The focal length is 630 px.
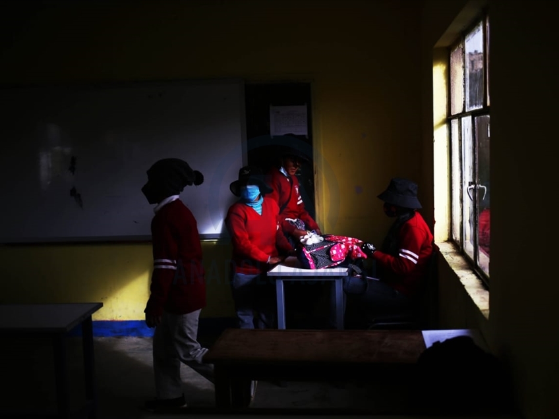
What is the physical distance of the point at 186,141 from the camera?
209 inches

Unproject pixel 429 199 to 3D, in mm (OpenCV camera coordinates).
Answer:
(1119, -71, 4701)

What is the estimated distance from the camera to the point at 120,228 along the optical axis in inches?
214

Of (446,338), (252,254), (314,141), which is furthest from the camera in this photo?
(314,141)

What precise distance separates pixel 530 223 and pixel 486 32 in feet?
4.79

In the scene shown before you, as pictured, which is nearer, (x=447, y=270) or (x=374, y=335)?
(x=374, y=335)

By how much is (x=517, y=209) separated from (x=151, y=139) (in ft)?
12.4

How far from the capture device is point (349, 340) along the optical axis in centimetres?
301

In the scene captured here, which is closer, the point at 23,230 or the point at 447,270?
the point at 447,270

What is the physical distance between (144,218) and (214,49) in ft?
5.09

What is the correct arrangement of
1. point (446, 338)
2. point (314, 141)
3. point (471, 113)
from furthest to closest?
point (314, 141)
point (471, 113)
point (446, 338)

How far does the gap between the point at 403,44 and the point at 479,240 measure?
225 centimetres

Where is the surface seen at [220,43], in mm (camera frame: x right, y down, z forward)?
(-492, -1388, 5238)

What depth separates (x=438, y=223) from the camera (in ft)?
14.6

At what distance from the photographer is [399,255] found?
4.13 metres

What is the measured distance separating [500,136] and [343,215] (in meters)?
2.99

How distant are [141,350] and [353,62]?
293 cm

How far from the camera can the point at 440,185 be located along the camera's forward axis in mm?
4412

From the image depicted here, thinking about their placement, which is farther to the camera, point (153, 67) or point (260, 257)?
point (153, 67)

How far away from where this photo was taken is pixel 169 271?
369 cm

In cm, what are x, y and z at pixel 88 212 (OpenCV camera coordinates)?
(-166, 3, 546)

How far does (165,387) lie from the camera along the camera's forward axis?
3873mm

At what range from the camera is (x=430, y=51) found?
14.6 ft
